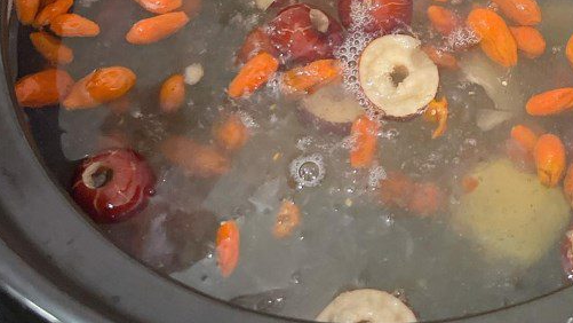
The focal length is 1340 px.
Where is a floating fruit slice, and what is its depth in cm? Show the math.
Position in the image: (366, 309)
Endpoints: (321, 309), (412, 309)
Span in pixels = 412 - 321 = 91 px
Physical span ~ 1.9 cm
Distance from the camera = focal length * physical span / span in pixels = 1340 * 1.9 / 91 = 28.0 cm
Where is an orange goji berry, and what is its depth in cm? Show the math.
Position in the image: (100, 87)
Endpoints: (63, 102), (135, 73)
Span in pixels = sqrt((135 - 63)**2 + (102 - 73)**2) = 78 px
Physical span ~ 1.8 cm
Distance from the camera = focal length * physical span / span in pixels = 1340 * 1.8 / 78 = 30.9 cm
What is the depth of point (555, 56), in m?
0.323
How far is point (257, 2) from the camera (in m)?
0.330
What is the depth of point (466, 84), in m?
0.319
